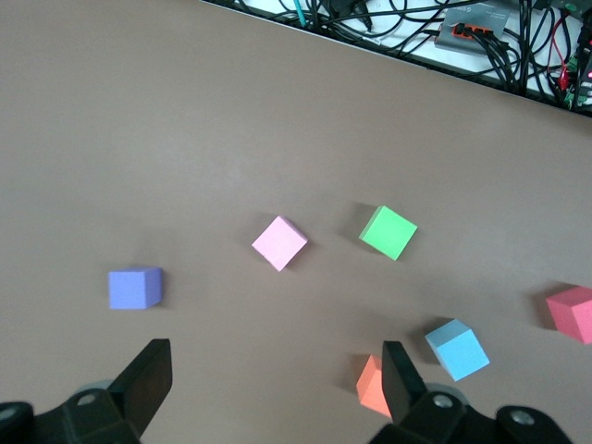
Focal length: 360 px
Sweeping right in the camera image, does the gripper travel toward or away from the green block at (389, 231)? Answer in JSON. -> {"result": "toward"}
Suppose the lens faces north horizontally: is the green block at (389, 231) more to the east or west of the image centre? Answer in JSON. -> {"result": "east"}
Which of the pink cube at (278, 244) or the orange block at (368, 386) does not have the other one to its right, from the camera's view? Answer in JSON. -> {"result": "the orange block"}
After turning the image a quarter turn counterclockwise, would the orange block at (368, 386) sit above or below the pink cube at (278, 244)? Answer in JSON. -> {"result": "above"}
